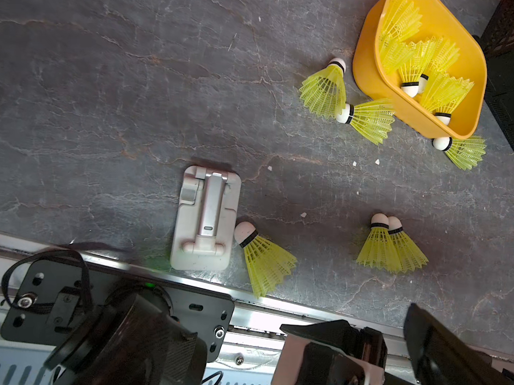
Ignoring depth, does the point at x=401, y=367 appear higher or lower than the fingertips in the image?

lower

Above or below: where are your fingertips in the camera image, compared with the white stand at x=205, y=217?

below

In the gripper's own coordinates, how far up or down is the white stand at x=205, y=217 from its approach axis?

6.5 centimetres down

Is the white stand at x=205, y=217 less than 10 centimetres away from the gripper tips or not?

no

